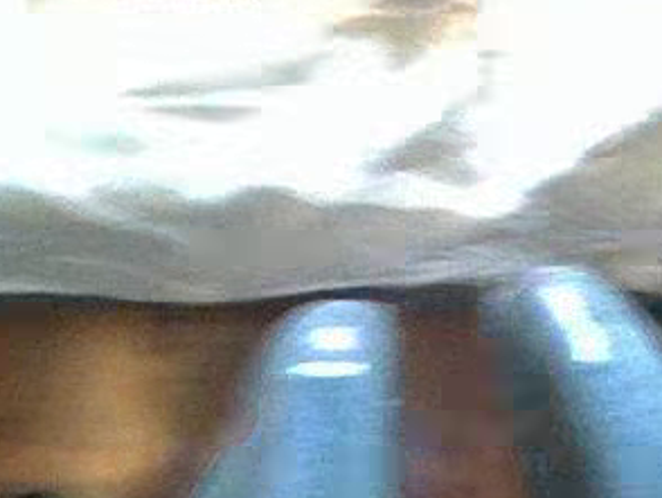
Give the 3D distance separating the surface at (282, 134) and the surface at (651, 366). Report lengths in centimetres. 25.9 centimetres
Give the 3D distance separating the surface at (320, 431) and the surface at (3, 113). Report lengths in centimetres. 29.3 centimetres
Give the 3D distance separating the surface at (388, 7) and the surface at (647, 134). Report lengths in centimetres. 9.9 centimetres
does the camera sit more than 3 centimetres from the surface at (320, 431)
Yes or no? yes
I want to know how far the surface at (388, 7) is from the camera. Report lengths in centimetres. 30.8 centimetres
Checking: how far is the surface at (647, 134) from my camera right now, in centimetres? 30.3 centimetres
